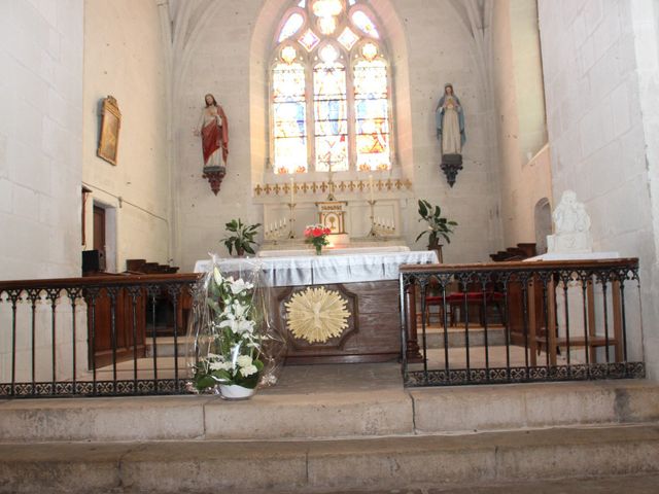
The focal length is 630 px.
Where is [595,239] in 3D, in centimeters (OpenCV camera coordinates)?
(217, -6, 515)

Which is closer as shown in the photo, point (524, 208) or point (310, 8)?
point (524, 208)

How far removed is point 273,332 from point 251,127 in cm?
886

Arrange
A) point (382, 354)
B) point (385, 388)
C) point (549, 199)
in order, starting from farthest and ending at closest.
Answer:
point (549, 199) → point (382, 354) → point (385, 388)

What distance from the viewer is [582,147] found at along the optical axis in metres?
5.30

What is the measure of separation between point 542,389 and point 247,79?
10.3 metres

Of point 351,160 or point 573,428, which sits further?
point 351,160

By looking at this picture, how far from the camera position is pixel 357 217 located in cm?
1262

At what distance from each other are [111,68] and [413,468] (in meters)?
8.27

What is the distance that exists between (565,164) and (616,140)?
1095mm

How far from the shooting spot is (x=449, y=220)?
12.5m

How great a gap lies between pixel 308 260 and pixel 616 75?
9.34 feet

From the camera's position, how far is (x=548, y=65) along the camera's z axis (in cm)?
593

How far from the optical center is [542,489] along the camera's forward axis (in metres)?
3.28

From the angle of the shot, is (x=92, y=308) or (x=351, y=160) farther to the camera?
(x=351, y=160)

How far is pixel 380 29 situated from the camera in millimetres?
13648

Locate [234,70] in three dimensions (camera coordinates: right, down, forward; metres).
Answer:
(-1.95, -3.61, 12.92)

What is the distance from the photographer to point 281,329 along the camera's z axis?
590cm

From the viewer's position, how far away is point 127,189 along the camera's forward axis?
1020 centimetres

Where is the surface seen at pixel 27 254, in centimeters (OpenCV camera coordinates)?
(-237, 6, 496)

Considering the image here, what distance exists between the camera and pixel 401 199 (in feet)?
41.3

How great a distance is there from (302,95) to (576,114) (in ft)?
29.0

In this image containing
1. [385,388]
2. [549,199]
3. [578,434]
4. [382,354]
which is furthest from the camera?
[549,199]
